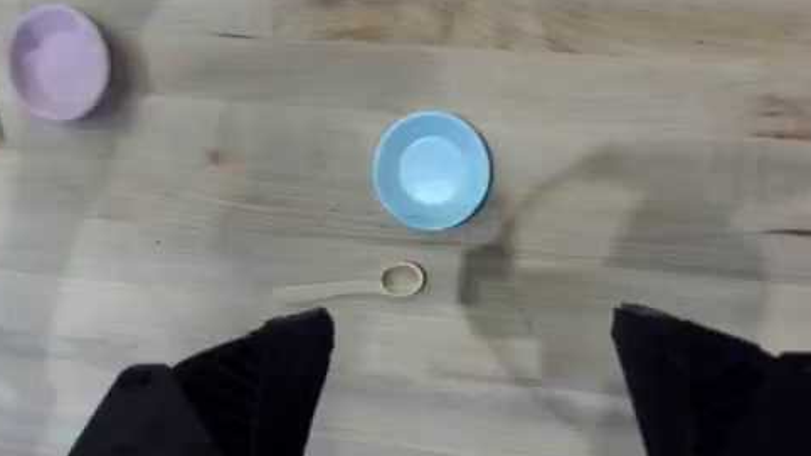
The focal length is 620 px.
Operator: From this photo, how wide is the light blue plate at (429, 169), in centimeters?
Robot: Roughly 8.1 cm.
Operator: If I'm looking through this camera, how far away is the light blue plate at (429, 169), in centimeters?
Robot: Roughly 41.6 cm.
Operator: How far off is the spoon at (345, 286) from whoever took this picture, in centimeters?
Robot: Roughly 43.7 cm.
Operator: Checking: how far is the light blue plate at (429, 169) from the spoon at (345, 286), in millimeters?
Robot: Roughly 103 mm.
